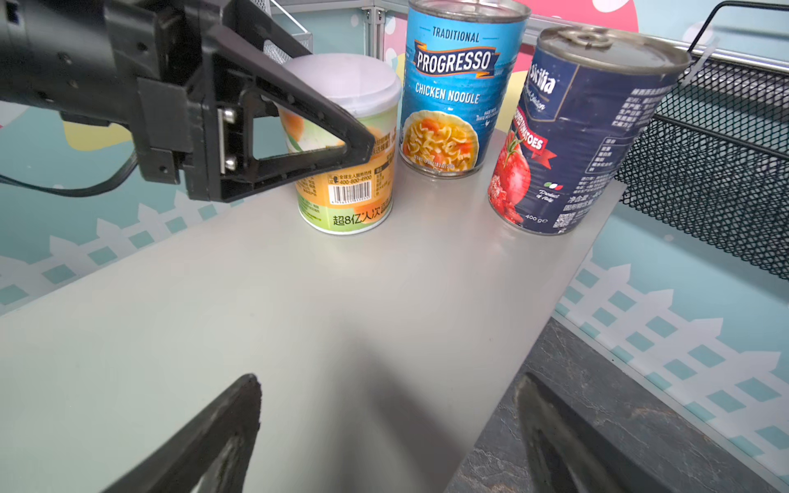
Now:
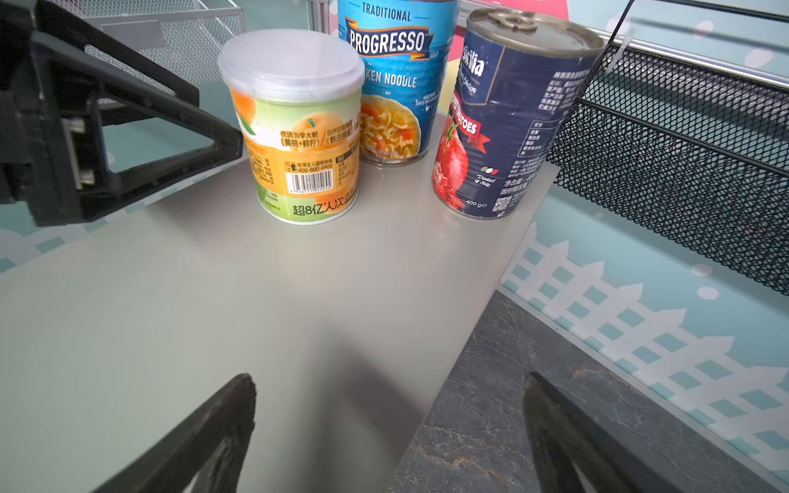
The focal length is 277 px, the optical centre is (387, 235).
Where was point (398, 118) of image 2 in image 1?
[458, 133]
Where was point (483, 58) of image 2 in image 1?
[554, 76]
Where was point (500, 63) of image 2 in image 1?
[573, 81]
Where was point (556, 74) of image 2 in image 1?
[634, 91]
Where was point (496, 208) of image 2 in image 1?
[557, 225]
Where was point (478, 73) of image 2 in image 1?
[548, 90]
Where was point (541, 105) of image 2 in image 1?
[616, 121]
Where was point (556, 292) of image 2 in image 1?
[613, 319]
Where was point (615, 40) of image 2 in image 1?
[695, 50]
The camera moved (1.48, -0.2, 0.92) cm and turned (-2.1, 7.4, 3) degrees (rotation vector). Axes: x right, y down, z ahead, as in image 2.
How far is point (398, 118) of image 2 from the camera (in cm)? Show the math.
Same point in image 1: (458, 133)
Lens distortion: small
With the camera's turn undone = (458, 133) rotated by (2.1, -7.4, -3) degrees = (416, 121)
Disparity in x = 416 - 398 = 18 px
Pixels from centre = 416 - 387 = 29 px
Depth = (focal length · move right - pixels from centre · move ahead) / disparity = (277 · 1.48 - 29 · 0.92) / 18 = (409.96 - 26.68) / 18 = 383.28 / 18 = 21.3 cm
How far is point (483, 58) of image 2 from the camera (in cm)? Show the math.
Same point in image 1: (554, 76)
Lens distortion: small, but non-square pixels can throw off triangulation
Depth by eye ≈ 14.6 cm
